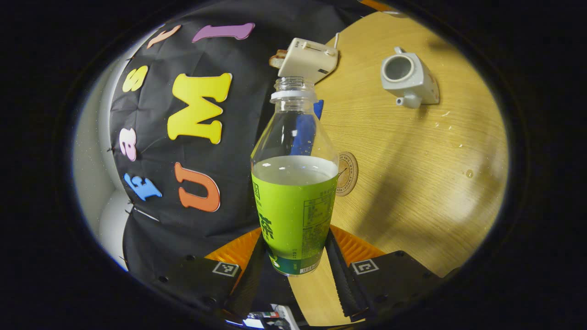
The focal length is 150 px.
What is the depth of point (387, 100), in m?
0.172
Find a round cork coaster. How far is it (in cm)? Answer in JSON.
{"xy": [347, 161], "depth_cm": 26.9}
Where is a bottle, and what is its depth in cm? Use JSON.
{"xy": [294, 156], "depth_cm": 8.1}
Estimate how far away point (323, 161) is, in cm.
8.4
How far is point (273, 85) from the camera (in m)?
0.487
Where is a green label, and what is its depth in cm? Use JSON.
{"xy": [294, 206], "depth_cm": 8.2}
